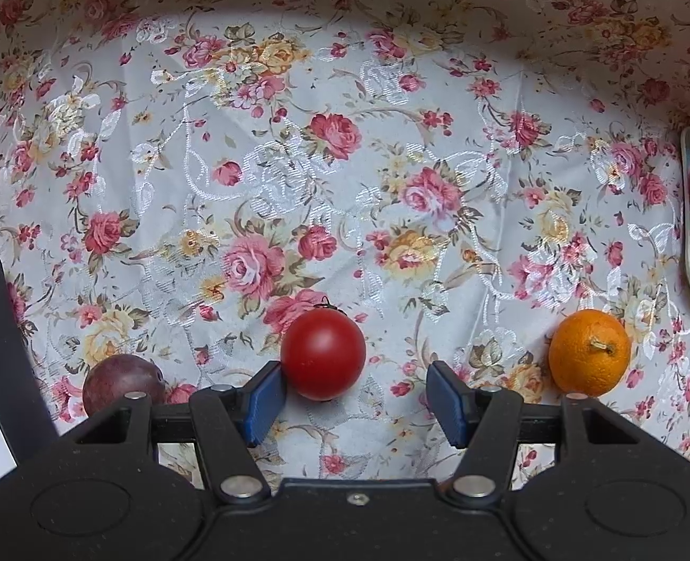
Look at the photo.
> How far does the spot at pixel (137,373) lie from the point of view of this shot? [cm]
13.9 cm.
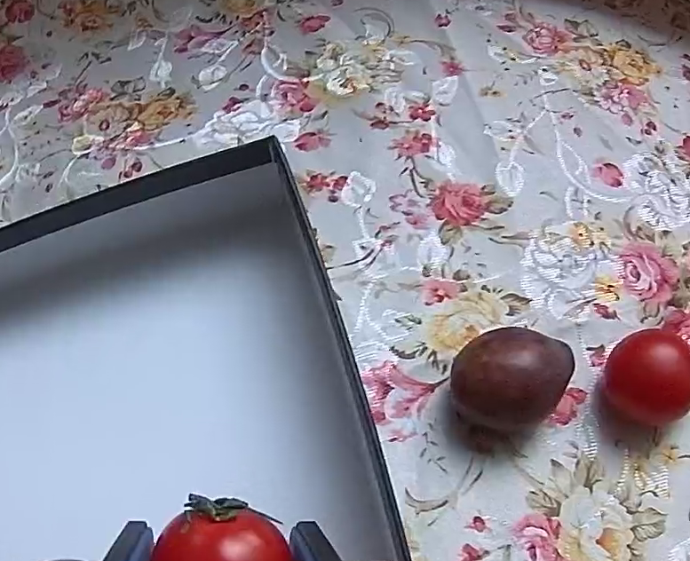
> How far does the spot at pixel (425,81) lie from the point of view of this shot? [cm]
29.6 cm.
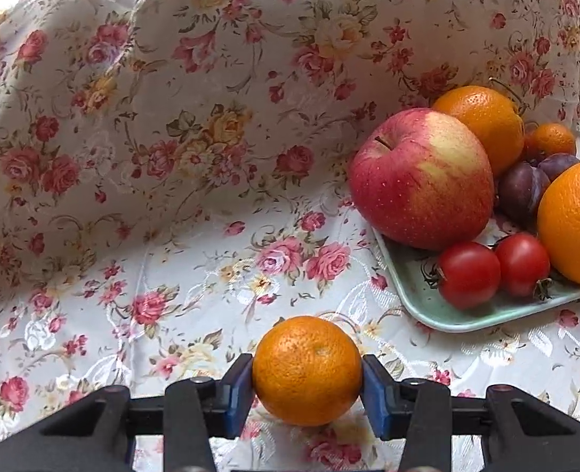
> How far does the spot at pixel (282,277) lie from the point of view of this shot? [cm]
22.0 cm.
